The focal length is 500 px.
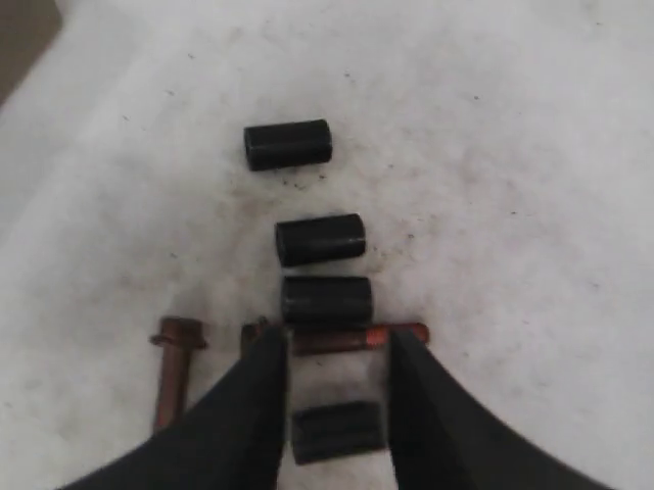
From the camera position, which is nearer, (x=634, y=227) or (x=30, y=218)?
(x=30, y=218)

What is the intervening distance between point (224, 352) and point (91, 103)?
0.112 metres

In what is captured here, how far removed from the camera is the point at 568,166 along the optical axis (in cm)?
23.7

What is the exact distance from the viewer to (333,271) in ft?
0.679

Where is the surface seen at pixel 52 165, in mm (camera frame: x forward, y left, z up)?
(196, 106, 22)

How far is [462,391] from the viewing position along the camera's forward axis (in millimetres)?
89

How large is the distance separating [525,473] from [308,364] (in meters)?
0.139

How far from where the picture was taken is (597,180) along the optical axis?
0.238 m

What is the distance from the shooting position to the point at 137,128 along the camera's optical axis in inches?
8.07

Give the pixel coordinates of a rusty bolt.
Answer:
[353, 337]

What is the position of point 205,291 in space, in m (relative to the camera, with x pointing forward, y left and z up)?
(0.196, 0.047, -0.027)

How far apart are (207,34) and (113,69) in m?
0.042

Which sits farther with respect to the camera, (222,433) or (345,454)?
(345,454)

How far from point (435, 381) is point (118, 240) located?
0.146m

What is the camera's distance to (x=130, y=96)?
20.7cm

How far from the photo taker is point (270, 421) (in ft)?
0.308

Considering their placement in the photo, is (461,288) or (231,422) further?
(461,288)

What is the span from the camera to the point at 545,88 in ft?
0.802
